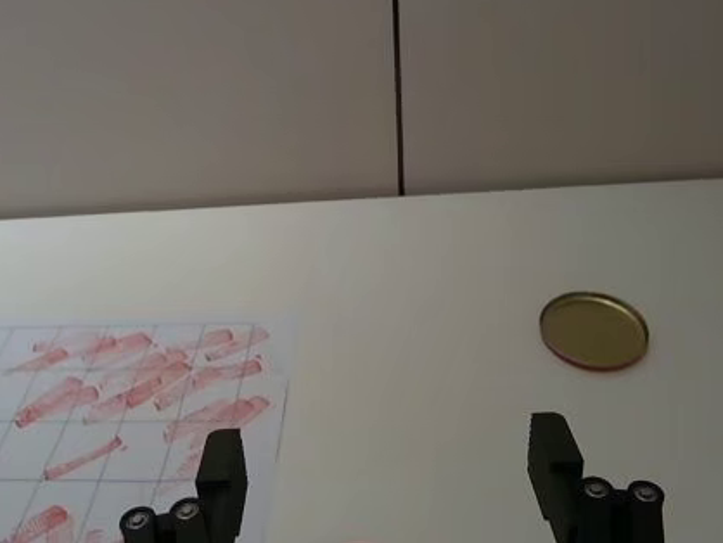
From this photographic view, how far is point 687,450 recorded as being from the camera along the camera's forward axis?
0.370 metres

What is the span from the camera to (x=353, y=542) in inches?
13.46

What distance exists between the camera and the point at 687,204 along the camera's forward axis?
1.726 feet

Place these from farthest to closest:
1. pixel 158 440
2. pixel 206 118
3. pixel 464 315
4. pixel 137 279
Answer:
pixel 206 118
pixel 137 279
pixel 464 315
pixel 158 440

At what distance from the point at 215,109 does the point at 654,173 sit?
0.375 m

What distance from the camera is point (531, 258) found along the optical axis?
0.491 meters

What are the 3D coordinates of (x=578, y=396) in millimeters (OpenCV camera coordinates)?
(128, 74, 401)

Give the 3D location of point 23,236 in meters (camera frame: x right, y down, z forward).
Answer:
(-0.265, -0.028, 0.534)

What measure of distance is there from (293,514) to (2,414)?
0.193 metres

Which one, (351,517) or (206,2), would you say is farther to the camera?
(206,2)

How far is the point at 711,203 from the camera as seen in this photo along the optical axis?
526mm

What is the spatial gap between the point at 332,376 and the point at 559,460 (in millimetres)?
269

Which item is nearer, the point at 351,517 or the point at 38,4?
the point at 351,517

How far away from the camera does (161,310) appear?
1.540 feet

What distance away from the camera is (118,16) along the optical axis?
1.533ft

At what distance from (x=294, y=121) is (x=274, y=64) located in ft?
0.164

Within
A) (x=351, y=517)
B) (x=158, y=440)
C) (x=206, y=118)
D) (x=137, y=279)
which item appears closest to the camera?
(x=351, y=517)

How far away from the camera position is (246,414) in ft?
1.320

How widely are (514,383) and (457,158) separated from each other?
0.736ft

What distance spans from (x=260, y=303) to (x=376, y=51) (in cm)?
20.2

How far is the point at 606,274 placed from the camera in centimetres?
47.5

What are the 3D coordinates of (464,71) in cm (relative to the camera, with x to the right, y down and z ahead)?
(7.8, -15.1, 51.1)

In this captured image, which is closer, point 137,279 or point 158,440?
point 158,440
